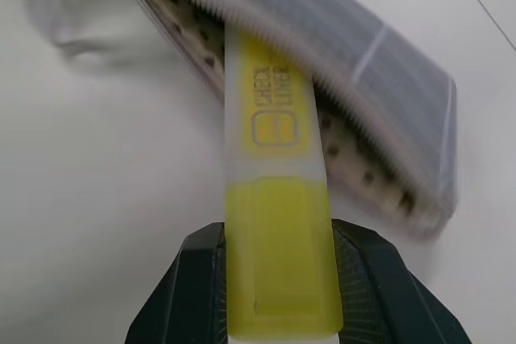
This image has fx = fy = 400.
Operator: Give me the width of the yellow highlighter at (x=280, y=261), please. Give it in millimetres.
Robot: Best guess: 24 millimetres.
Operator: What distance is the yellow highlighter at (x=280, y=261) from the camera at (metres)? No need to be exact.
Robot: Roughly 0.09 metres from the viewpoint.
